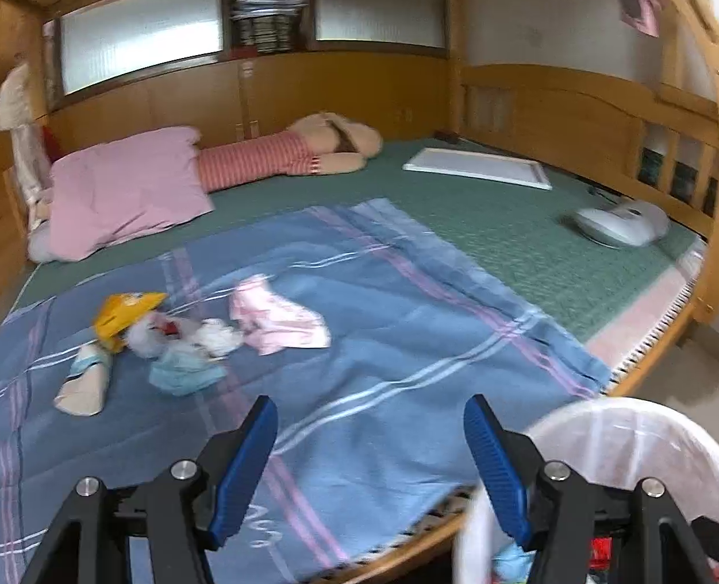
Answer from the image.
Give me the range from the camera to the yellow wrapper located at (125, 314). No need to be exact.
Around 15 inches.
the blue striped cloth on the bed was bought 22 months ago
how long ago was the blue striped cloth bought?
22 months ago
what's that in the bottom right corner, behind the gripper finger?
it's a round white bin with a few colorful bits of stuff inside.
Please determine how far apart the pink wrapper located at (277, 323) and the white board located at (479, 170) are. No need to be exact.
Around 39 inches.
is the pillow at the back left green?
no, it's pink
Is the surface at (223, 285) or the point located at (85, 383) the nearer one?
The point located at (85, 383).
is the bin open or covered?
it's open at the top, so you can see inside.
